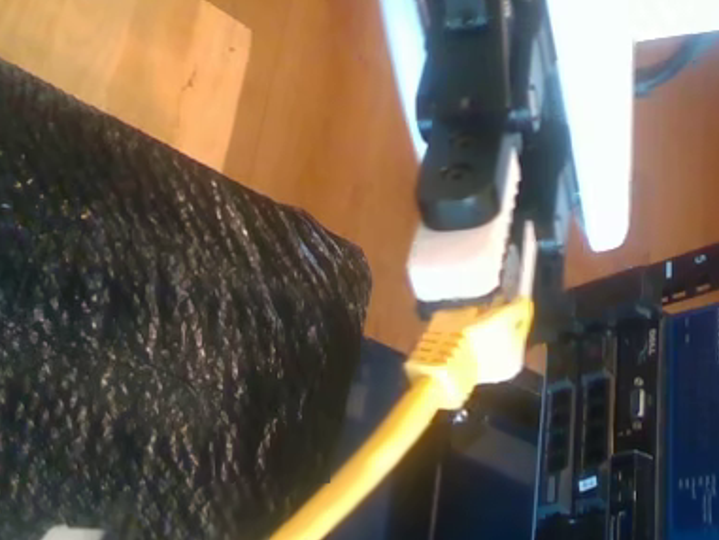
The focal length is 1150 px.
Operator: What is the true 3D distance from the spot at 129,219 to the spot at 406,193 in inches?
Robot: 60.2
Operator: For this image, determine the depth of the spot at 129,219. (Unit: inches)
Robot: 24.5
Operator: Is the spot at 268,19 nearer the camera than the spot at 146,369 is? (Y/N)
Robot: N.
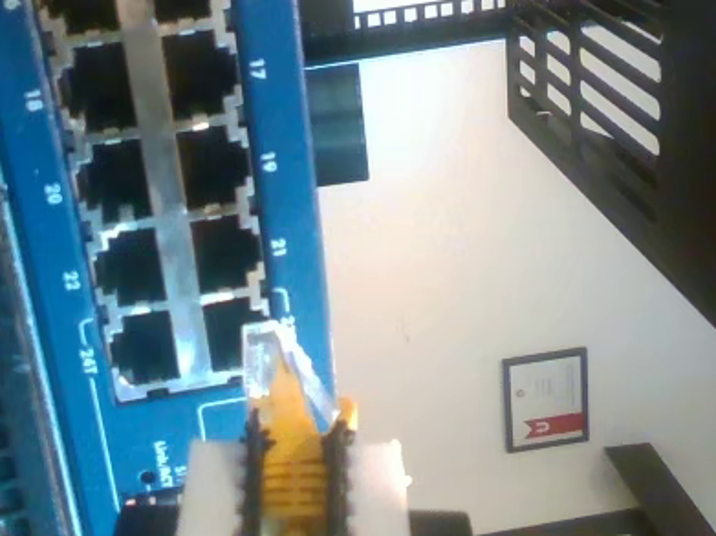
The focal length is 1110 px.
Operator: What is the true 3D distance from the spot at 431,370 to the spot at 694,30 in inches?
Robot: 140.6
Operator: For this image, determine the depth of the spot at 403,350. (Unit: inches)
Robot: 150.4
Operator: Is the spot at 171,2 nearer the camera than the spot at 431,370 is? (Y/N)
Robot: Y.
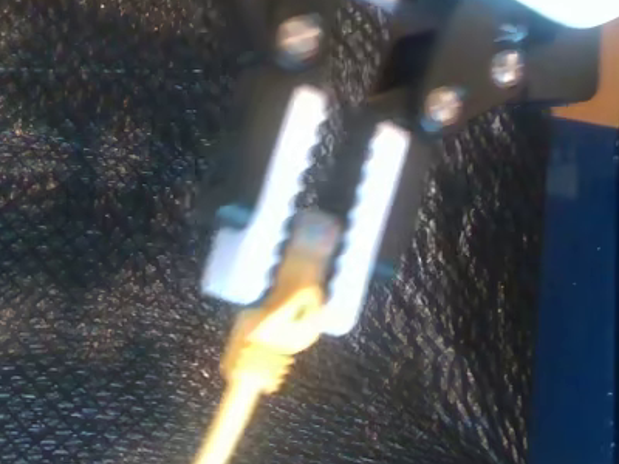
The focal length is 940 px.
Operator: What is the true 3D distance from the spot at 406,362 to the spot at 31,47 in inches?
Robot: 10.9
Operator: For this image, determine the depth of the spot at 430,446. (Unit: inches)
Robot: 21.6
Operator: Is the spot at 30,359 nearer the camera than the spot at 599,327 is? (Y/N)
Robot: Y.
